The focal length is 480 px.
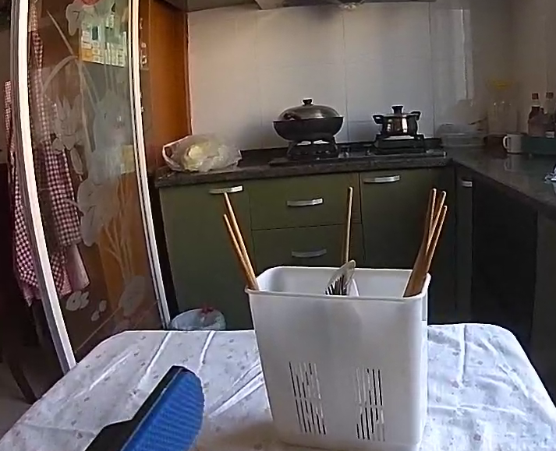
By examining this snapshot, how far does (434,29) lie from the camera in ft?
7.49

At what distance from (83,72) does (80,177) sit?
35.6 centimetres

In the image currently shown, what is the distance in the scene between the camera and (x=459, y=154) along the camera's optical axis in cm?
195.8

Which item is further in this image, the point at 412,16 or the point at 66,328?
the point at 412,16

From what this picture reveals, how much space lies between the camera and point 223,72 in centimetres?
247.0

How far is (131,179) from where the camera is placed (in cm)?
189.8

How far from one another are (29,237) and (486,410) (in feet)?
3.99

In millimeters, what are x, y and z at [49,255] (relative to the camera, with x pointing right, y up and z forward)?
(-679, -79, 1297)

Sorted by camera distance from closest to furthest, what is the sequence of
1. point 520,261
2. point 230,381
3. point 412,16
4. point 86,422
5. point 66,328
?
point 86,422, point 230,381, point 520,261, point 66,328, point 412,16

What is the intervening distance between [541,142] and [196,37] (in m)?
1.82

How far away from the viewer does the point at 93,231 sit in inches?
62.05

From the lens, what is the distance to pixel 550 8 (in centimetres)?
176.6

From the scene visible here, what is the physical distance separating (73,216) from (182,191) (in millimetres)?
666

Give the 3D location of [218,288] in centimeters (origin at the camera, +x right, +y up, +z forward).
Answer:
(-27.3, -28.0, 216.0)

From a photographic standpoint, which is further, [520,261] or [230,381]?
[520,261]

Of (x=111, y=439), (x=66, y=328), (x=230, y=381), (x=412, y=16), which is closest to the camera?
(x=111, y=439)

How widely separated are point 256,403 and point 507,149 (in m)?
1.86

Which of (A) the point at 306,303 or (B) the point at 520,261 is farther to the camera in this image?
(B) the point at 520,261

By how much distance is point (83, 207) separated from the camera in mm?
1518

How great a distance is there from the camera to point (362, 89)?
7.865 ft

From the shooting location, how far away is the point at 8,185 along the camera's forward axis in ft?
4.95

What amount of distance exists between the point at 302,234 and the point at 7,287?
128.5cm

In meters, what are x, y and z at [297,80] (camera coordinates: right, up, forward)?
(0.081, 0.751, 2.428)
